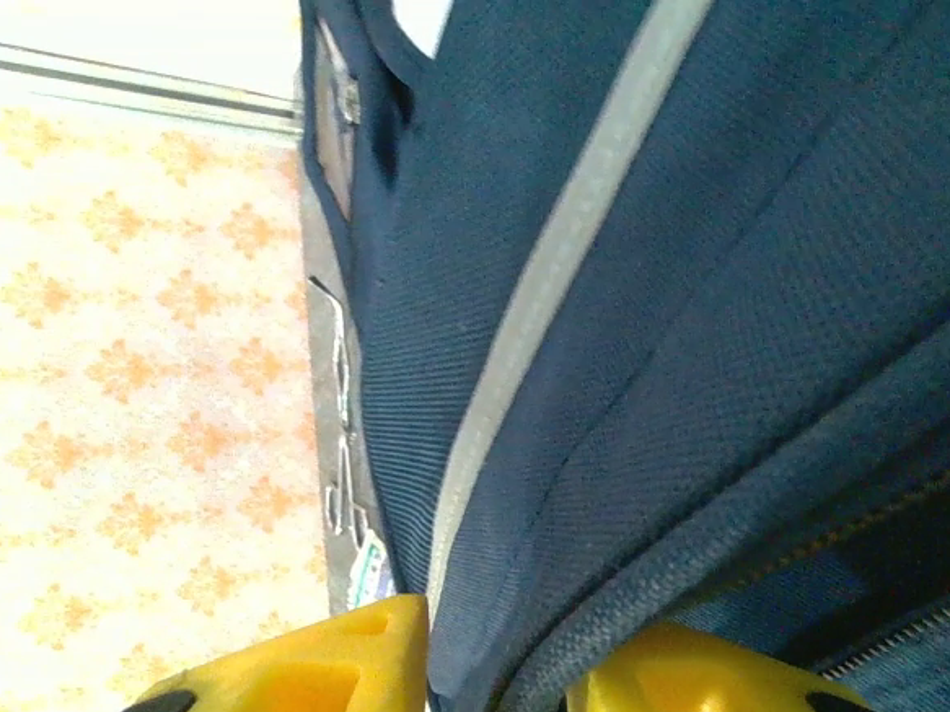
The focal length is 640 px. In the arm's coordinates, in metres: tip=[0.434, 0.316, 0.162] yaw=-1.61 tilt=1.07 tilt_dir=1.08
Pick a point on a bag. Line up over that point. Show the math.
Bag: at (673, 253)
Where the gripper would land: (603, 597)
Error right in the image: about 0.012 m
Error up in the image: about 0.055 m
Image right, in the arm's axes = (cos(yaw), sin(yaw)) = (cos(-1.61), sin(-1.61)) = (-0.039, -0.999)
Image up, in the arm's axes = (-sin(yaw), cos(yaw)) = (0.999, -0.039)
Move = error right * image right + error up * image up = 0.012 * (-0.039, -0.999) + 0.055 * (0.999, -0.039) = (0.054, -0.014) m
New position = tip + move = (0.434, 0.316) + (0.054, -0.014) = (0.488, 0.302) m
Distance to move = sqrt(0.054^2 + (-0.014)^2) = 0.056 m
Lined up before the move (within 0.02 m)? 0.056 >= 0.02, so no
